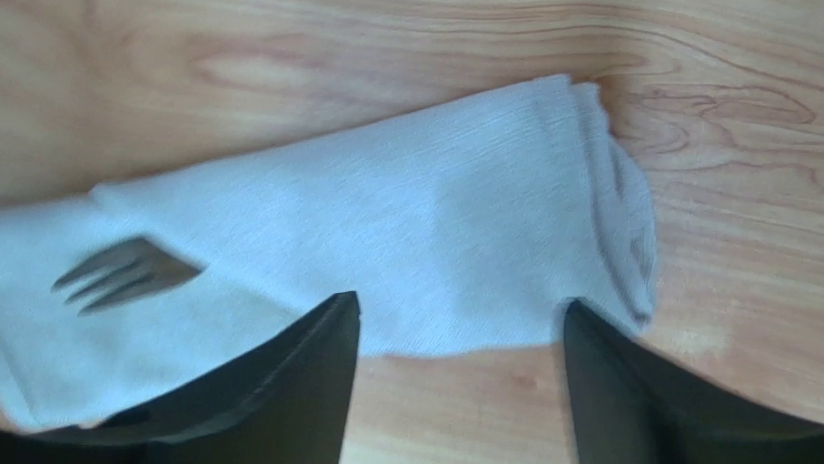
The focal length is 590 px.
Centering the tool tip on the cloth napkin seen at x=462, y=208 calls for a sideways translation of 0.002 m to the right.
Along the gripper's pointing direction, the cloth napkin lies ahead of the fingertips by 0.042 m.
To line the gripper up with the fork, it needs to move 0.119 m to the left.
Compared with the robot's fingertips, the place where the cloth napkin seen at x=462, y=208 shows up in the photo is higher.
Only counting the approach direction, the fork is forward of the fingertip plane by 0.047 m.
